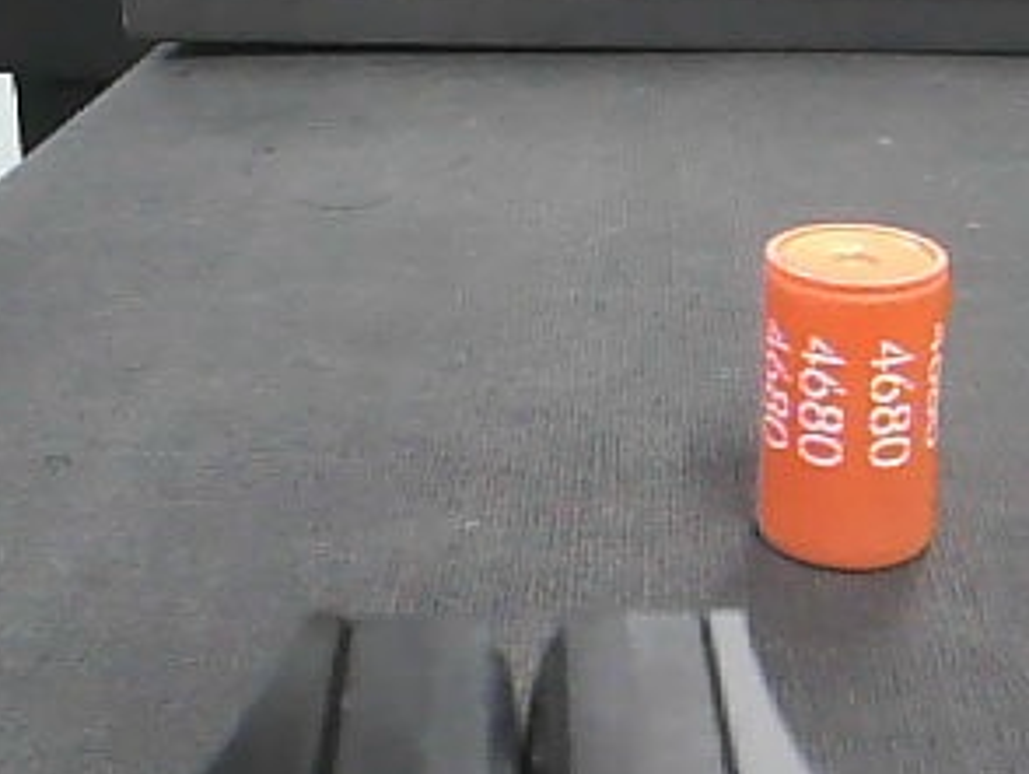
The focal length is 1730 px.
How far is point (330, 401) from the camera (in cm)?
53.7
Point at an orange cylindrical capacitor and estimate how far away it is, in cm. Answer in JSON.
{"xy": [855, 292], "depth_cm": 41.1}
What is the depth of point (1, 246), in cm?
68.9
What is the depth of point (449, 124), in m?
0.828
